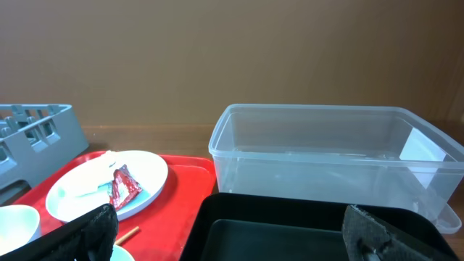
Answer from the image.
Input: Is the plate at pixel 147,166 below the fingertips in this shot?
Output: No.
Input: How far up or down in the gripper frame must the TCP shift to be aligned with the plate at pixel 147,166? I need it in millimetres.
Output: 173 mm down.
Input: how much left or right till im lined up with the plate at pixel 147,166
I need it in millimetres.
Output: 156 mm to the left.
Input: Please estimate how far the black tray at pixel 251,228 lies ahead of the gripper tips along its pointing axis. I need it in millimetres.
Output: About 161 mm.
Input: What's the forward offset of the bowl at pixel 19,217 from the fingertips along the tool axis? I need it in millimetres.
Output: About 151 mm.
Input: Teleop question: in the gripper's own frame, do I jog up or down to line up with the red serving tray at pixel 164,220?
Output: Down.
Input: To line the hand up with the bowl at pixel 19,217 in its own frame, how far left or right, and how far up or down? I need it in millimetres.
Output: 270 mm to the left / 156 mm down.
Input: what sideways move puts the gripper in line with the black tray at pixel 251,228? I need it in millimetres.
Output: 29 mm to the right.
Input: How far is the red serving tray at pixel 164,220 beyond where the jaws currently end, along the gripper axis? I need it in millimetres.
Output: About 176 mm.
